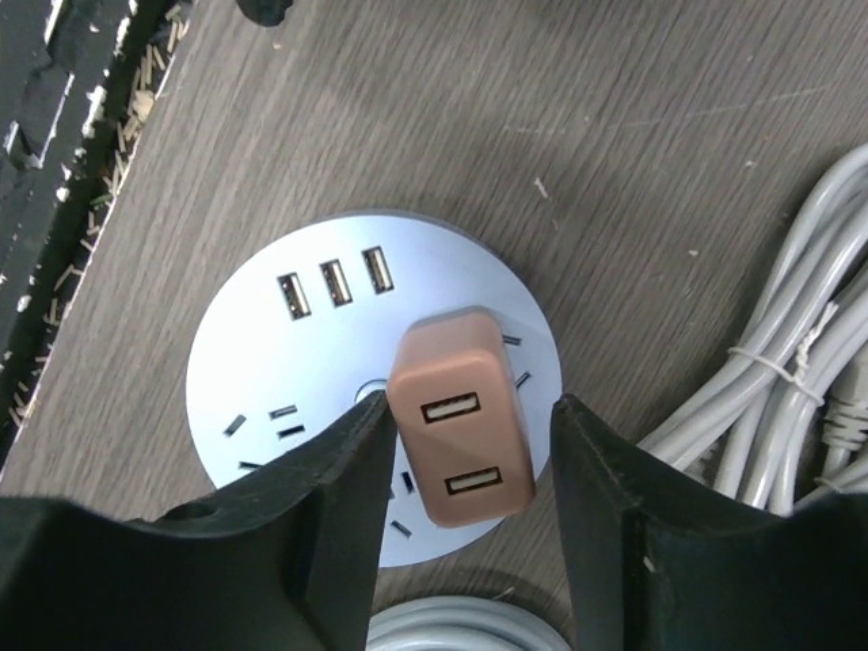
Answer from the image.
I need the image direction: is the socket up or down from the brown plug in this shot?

up

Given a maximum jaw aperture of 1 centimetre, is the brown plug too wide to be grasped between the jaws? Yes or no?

yes

